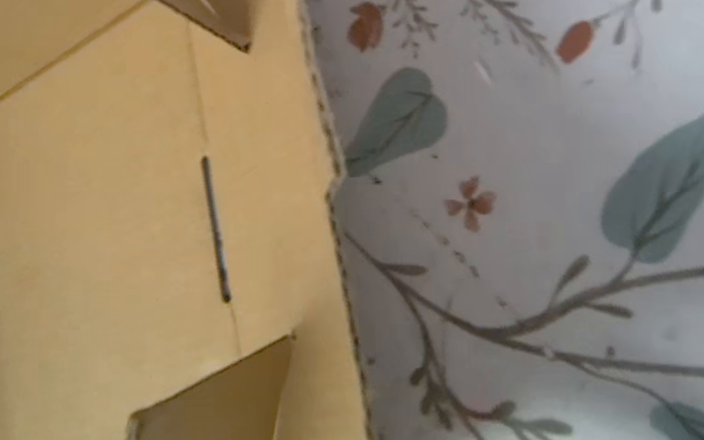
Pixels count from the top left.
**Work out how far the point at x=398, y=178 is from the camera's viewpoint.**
14.5 centimeters

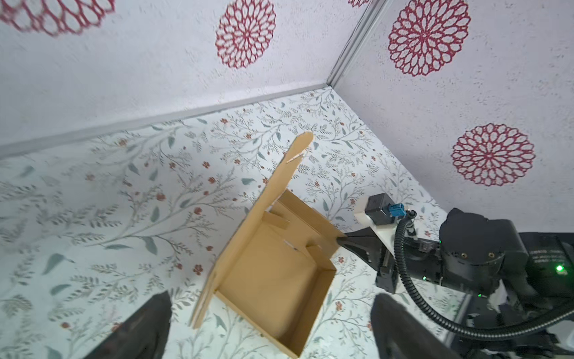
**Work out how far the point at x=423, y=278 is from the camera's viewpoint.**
33.1 centimeters

